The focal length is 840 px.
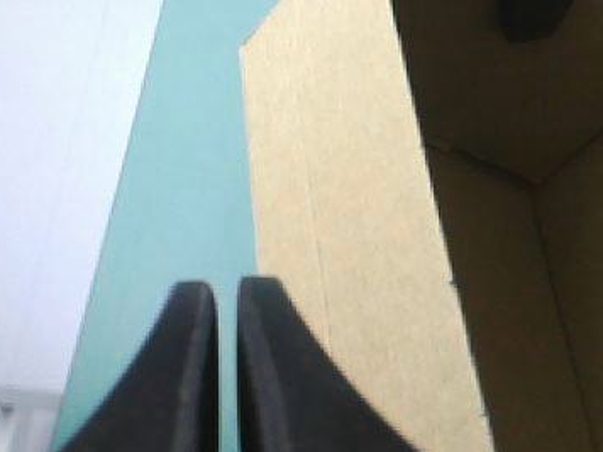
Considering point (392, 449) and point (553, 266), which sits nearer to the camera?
point (392, 449)

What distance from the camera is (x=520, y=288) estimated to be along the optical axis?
1.332 feet

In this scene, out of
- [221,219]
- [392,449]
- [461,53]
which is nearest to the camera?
[392,449]

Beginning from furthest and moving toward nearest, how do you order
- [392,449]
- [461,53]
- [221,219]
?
[221,219], [461,53], [392,449]

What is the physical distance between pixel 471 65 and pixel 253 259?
0.873ft

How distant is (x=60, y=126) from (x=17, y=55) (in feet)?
1.705

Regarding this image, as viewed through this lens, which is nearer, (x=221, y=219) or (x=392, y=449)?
(x=392, y=449)

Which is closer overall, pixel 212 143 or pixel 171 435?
pixel 171 435

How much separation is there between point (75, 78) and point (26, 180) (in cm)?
33.3

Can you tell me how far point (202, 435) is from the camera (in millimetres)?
83

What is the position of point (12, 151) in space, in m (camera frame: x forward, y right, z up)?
(2.518, -0.892, 0.226)

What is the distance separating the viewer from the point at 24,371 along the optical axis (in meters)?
2.101

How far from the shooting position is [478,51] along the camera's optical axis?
0.350 meters

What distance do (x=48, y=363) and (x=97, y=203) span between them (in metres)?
0.400

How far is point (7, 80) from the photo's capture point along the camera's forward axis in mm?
2688

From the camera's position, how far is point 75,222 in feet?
7.032

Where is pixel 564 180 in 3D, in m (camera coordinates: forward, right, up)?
(0.418, 0.125, 0.023)

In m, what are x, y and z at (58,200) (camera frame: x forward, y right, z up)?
(2.231, -0.658, 0.066)

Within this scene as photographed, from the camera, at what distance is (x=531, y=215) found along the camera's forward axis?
0.431 meters

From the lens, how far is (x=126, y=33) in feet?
7.366

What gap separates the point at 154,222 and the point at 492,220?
338 millimetres

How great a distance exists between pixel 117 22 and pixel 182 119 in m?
1.735

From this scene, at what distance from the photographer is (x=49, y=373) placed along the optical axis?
2.019 metres
